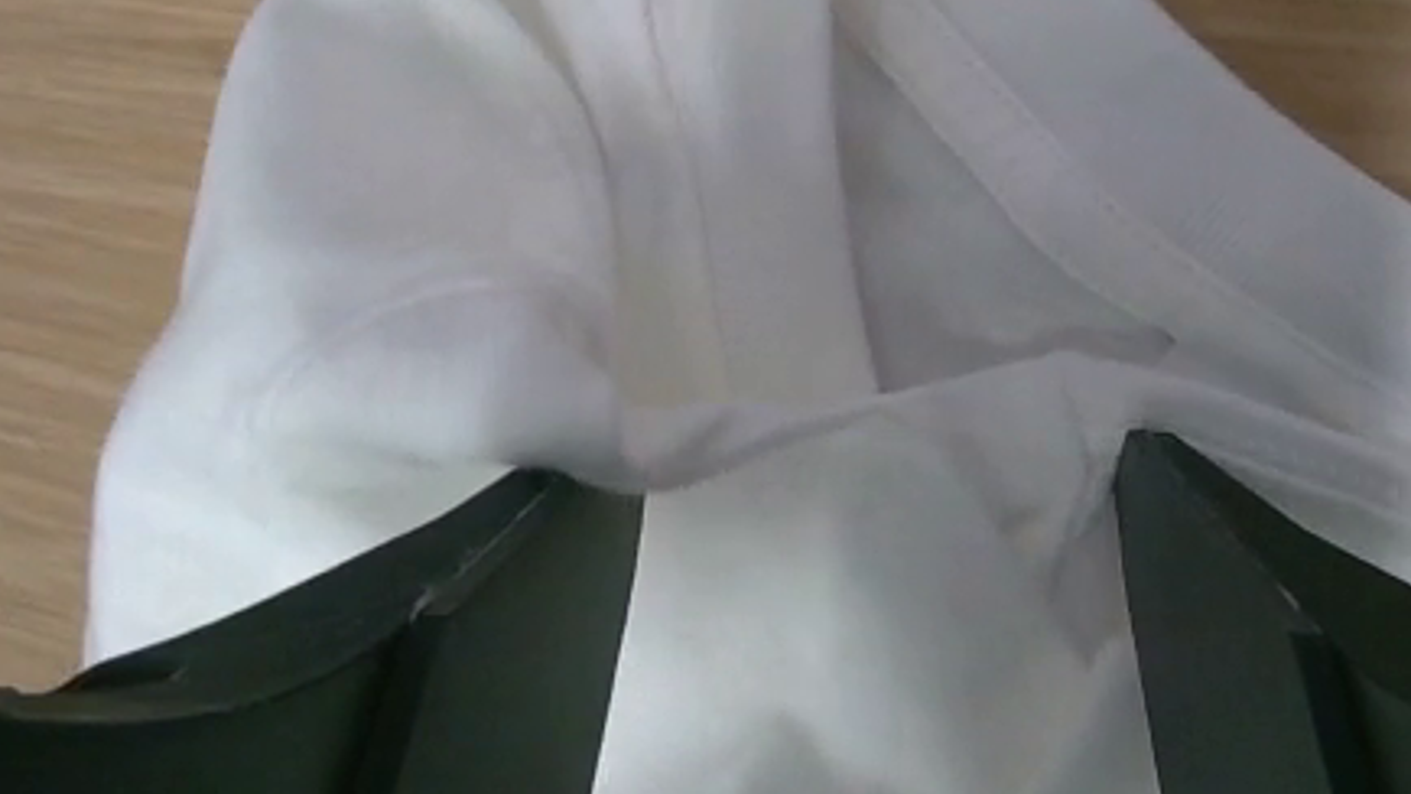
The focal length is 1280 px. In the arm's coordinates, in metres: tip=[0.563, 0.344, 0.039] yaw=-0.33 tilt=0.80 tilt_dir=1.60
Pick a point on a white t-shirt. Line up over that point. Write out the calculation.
White t-shirt: at (720, 151)
Where the gripper would land: (871, 451)
Offset right in the image ≈ -0.019 m
Offset up in the image ≈ 0.035 m
Image right, in the arm's axes = (cos(yaw), sin(yaw)) = (cos(-0.33), sin(-0.33)) = (0.946, -0.324)
Image up, in the arm's axes = (-sin(yaw), cos(yaw)) = (0.324, 0.946)
Move = offset right × image right + offset up × image up = -0.019 × (0.946, -0.324) + 0.035 × (0.324, 0.946) = (-0.007, 0.039) m
New position = tip + move = (0.563, 0.344) + (-0.007, 0.039) = (0.556, 0.383) m
Distance to move = √((-0.007)² + 0.039²) = 0.040 m
Lined up before moving (within 0.02 m)? 0.040 ≥ 0.02, so no
